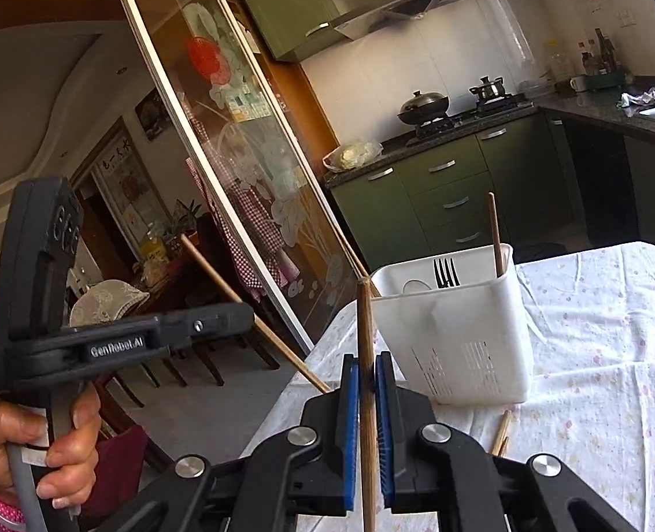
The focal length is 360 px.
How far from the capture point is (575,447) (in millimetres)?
228

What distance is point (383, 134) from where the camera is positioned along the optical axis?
90.83 inches

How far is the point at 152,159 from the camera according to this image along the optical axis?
2.97m

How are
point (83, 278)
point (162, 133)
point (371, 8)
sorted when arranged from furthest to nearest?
point (83, 278) > point (162, 133) > point (371, 8)

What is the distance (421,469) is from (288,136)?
6.379 feet

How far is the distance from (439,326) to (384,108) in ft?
7.36

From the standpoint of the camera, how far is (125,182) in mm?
3281

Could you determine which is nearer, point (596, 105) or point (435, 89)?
point (596, 105)

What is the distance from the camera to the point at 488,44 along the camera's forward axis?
1820 mm

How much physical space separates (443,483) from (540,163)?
1.99 meters

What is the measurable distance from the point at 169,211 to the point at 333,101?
74.56 inches

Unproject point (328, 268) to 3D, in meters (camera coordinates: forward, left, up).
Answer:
(1.832, -0.006, -0.015)

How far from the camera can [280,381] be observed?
6.299 feet

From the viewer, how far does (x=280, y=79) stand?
76.99 inches

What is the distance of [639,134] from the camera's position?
1.993ft

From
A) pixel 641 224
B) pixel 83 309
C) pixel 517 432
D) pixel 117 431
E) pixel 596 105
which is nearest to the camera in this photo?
pixel 517 432

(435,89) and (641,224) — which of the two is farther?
(435,89)

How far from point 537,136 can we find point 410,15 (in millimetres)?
1064

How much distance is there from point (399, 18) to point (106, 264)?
4.06m

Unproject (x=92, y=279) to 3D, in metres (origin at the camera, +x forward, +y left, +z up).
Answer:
(3.874, 3.039, -0.141)

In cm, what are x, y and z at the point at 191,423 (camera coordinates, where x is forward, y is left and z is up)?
(193.8, 86.4, -95.7)

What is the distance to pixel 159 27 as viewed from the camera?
3.670 ft
